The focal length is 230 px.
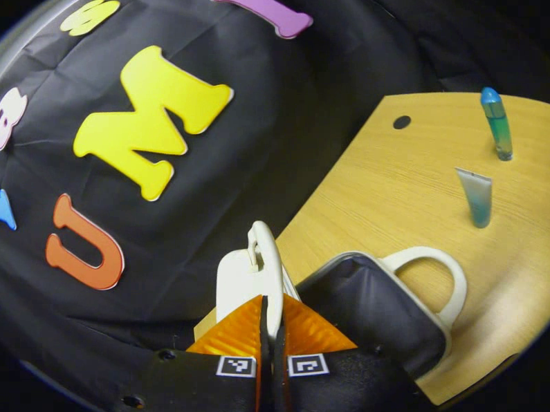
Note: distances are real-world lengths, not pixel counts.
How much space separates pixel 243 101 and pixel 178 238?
0.38 metres

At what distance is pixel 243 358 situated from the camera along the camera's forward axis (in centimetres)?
6.4

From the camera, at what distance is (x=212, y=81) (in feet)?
1.20

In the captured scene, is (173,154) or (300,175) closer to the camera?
(173,154)

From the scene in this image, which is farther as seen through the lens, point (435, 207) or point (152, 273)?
point (152, 273)

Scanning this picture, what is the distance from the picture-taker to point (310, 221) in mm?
547

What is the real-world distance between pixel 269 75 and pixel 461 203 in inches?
18.49

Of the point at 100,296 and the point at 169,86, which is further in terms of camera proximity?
the point at 100,296

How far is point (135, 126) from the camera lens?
358mm

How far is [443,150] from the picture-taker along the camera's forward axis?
33.4 cm

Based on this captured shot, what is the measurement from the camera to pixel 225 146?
1.434 ft

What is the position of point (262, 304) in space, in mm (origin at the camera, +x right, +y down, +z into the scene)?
(-7, 66, 116)

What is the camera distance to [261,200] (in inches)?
20.09

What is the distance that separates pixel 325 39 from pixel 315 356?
2.186 feet

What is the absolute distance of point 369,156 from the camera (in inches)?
19.96

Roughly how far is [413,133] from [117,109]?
26.37 inches

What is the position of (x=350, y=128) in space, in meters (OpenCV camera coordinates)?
(0.200, -0.230, 0.522)

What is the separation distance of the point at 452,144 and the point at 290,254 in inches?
18.75

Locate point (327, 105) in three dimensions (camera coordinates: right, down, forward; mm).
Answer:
(130, -281, 477)

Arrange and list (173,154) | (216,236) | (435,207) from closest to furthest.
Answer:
(435,207) < (173,154) < (216,236)

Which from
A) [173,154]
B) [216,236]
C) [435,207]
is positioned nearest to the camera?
[435,207]

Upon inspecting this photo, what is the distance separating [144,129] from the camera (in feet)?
1.20

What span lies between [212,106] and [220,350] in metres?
0.45
